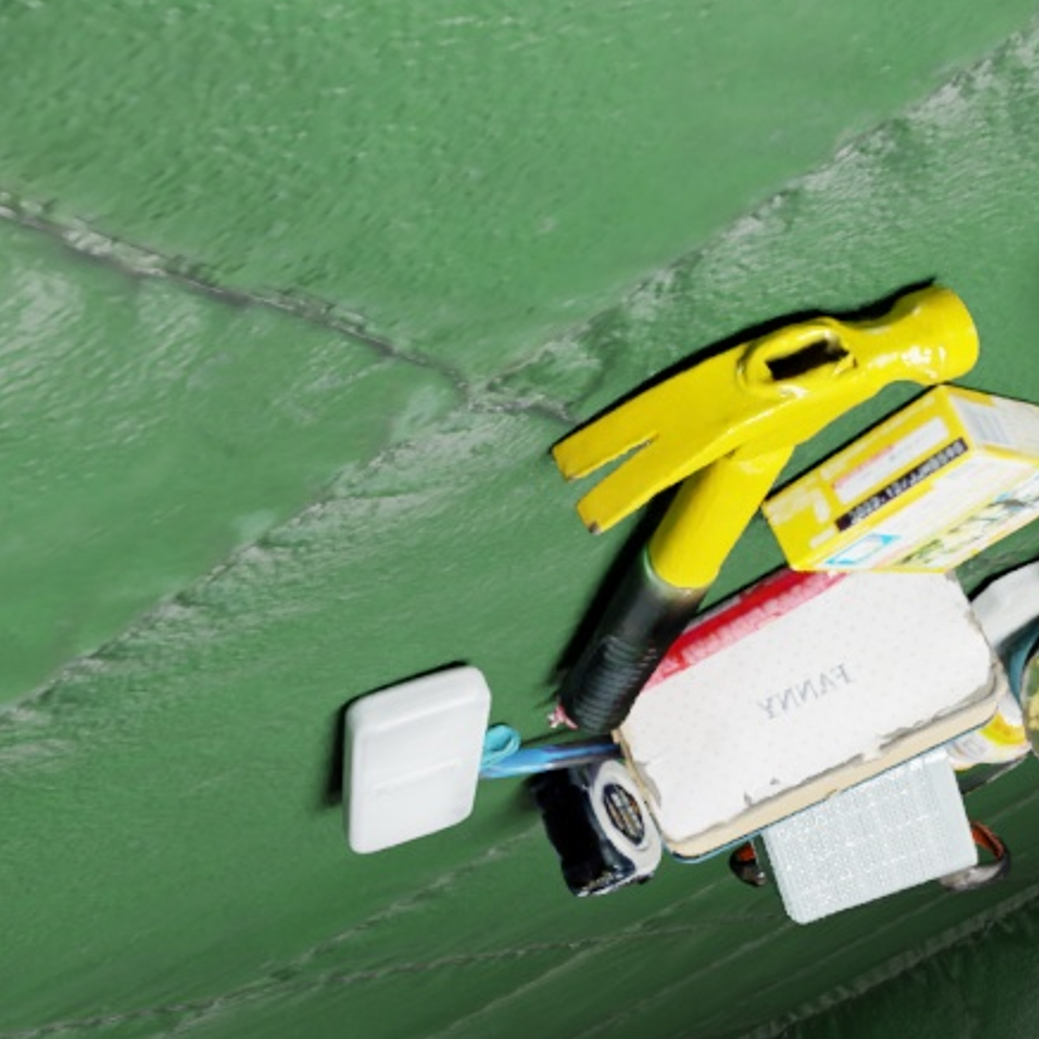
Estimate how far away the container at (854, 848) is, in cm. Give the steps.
Edge pixels: (768, 871), (964, 804)
Physical size ~ 11.8 cm
Size in the image = sqrt((964 - 768)**2 + (871 - 804)**2) = 207 px
Focal length ~ 2180 px
Distance from the camera = focal length * physical size / size in the image = 2180 * 11.8 / 207 = 124.3 cm
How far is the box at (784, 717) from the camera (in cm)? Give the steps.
Edge pixels: (630, 764), (970, 605)
Physical size ~ 16.7 cm
Size in the image = sqrt((970 - 630)**2 + (764 - 605)**2) = 375 px
Distance from the camera = focal length * physical size / size in the image = 2180 * 16.7 / 375 = 97.1 cm
